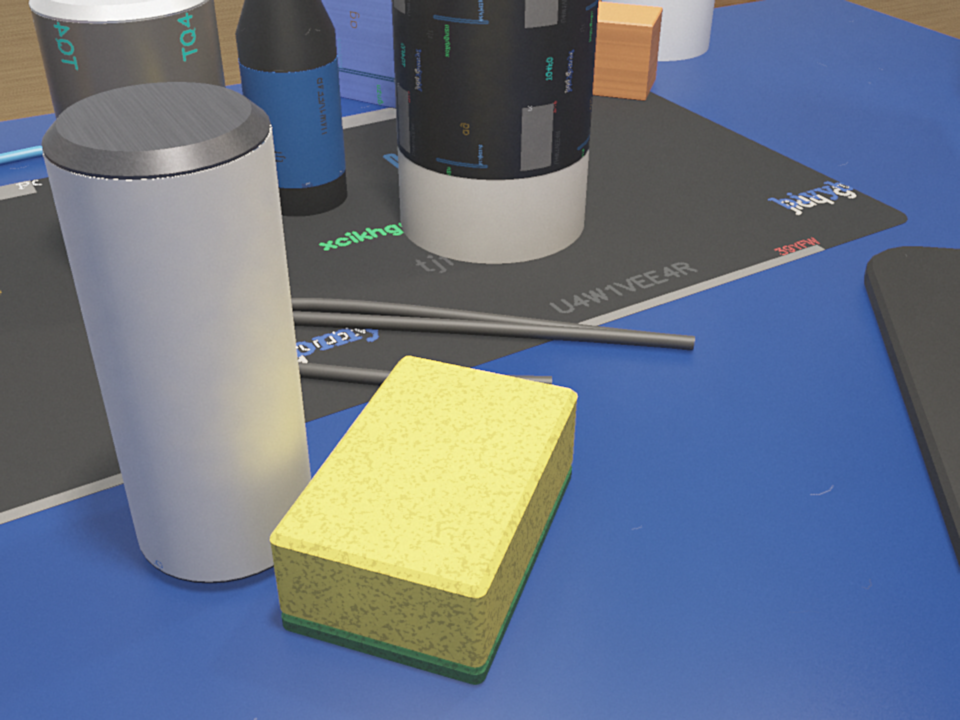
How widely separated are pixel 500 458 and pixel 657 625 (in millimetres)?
64

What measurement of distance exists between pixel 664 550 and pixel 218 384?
0.468ft

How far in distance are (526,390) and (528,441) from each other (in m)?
0.025

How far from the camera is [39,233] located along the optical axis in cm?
48.6

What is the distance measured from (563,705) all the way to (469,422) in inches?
3.35

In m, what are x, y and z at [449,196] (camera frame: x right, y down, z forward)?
(-0.013, -0.071, 0.451)

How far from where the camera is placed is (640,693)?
0.273 m

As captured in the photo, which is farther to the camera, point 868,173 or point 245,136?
point 868,173

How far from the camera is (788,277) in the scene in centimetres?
45.5

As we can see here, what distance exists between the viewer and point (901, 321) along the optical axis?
40.7 centimetres

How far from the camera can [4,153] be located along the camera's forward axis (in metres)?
0.549

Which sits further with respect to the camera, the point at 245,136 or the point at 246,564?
the point at 246,564

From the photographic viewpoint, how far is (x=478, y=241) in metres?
0.459

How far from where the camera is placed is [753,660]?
0.282 m

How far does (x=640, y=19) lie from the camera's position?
61.7 cm

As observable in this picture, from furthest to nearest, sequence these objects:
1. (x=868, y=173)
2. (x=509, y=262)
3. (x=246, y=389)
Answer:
(x=868, y=173)
(x=509, y=262)
(x=246, y=389)

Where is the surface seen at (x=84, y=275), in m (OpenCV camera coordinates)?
(-0.095, -0.020, 0.249)
